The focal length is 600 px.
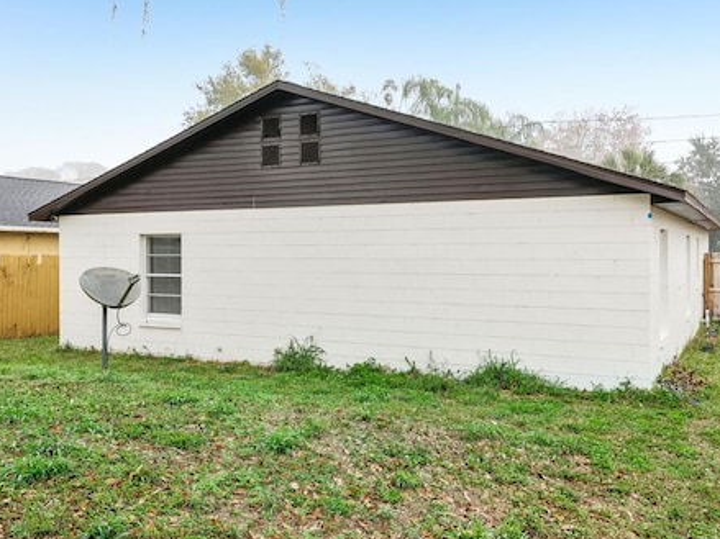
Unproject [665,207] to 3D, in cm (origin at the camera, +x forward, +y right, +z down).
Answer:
(818, 426, -87)

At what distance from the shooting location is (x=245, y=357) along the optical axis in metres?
9.92

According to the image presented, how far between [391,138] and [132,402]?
4979mm

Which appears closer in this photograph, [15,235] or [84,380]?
[84,380]

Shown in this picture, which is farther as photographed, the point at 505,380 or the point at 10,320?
the point at 10,320

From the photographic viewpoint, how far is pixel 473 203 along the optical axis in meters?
8.18

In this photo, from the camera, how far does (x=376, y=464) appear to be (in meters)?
4.58

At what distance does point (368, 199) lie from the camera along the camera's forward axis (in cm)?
892

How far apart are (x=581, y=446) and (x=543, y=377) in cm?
259

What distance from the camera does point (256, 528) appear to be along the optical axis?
353cm

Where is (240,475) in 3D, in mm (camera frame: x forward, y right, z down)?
(4206, -821, 1424)

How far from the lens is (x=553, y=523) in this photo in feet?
12.4

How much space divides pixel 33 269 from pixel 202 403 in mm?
9541

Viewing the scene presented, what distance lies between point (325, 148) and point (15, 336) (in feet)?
27.8

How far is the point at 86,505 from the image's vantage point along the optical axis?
11.9 ft

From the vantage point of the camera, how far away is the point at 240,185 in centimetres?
989

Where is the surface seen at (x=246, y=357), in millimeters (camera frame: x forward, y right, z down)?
(9906, -1831, 1438)

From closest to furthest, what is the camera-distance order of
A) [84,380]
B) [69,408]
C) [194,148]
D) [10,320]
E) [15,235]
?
[69,408], [84,380], [194,148], [10,320], [15,235]

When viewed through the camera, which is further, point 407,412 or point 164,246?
point 164,246

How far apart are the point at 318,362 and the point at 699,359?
640cm

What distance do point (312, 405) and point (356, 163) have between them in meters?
4.03

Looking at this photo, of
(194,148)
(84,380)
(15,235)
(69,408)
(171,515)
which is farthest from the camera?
(15,235)

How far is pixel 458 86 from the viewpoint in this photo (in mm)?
30047
